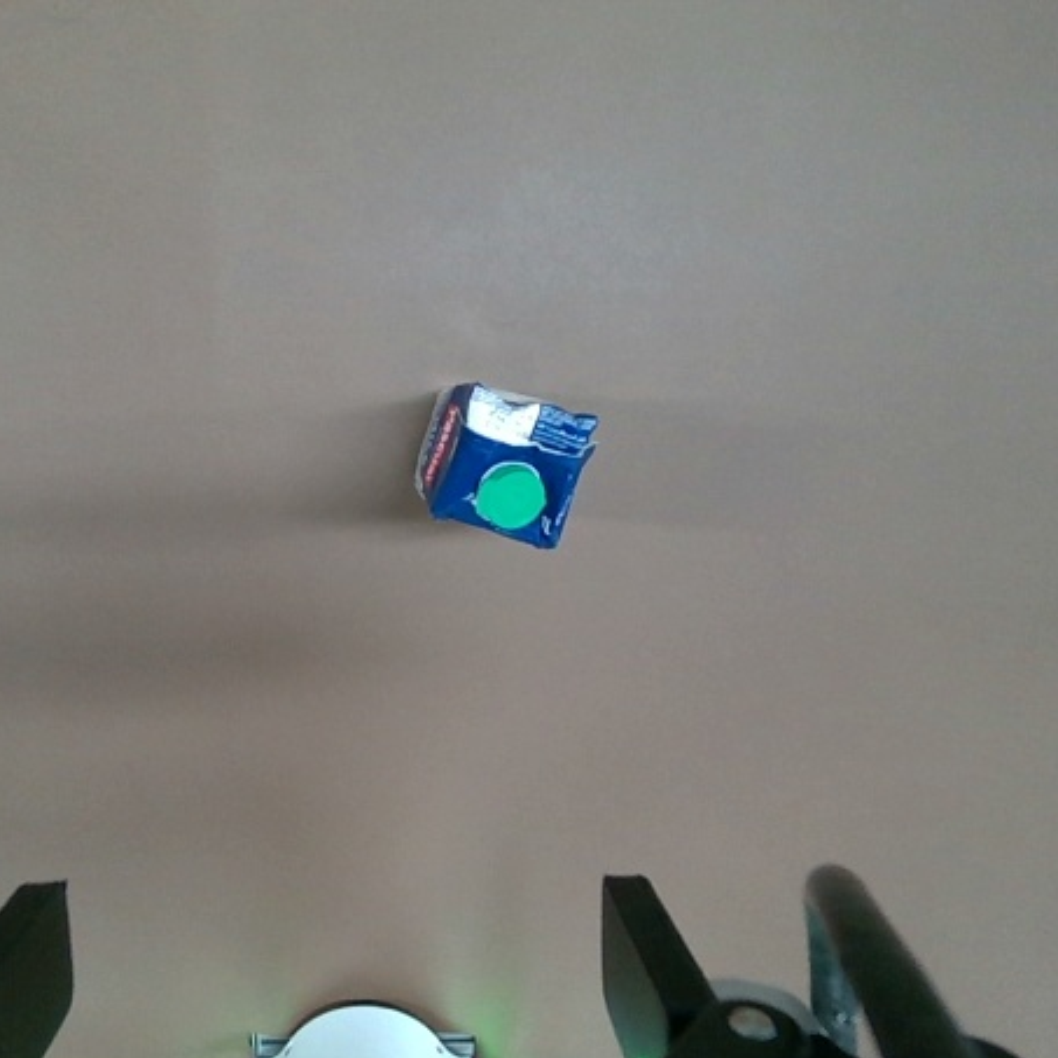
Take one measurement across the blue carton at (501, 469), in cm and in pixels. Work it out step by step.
Physical span ≈ 6.3 cm
Edge pixels: (485, 526), (522, 399)
Span in pixels = √((522 − 485)² + (526 − 399)²) = 132 px
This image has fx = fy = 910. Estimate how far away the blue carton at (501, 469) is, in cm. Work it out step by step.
Distance = focal length × physical span ÷ span in pixels = 910 × 6.3 ÷ 132 = 43.4 cm
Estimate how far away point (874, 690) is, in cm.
67.3
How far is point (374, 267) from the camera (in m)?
0.602
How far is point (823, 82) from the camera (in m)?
0.574
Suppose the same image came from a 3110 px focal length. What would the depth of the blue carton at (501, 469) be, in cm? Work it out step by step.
Distance = focal length × physical span ÷ span in pixels = 3110 × 6.3 ÷ 132 = 148.4 cm
